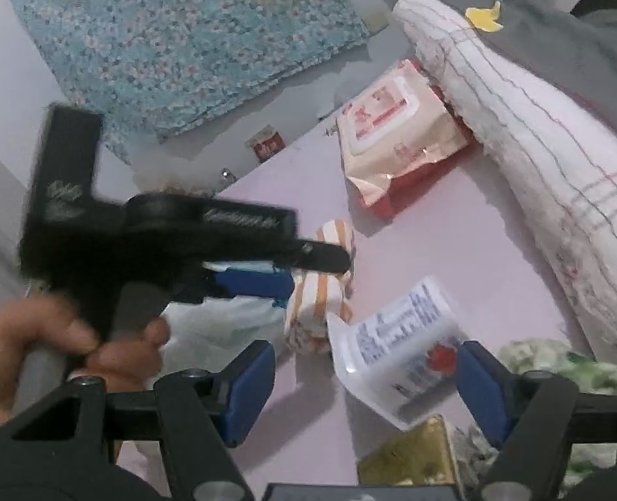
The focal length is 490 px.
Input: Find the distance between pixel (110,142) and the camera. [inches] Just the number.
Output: 79.4
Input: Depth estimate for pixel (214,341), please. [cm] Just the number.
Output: 37.2
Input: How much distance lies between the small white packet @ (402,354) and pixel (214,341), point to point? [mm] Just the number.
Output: 187
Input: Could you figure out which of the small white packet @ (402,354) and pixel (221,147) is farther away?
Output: pixel (221,147)
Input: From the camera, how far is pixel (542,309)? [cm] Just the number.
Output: 23.9
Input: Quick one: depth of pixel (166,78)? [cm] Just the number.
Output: 187.6
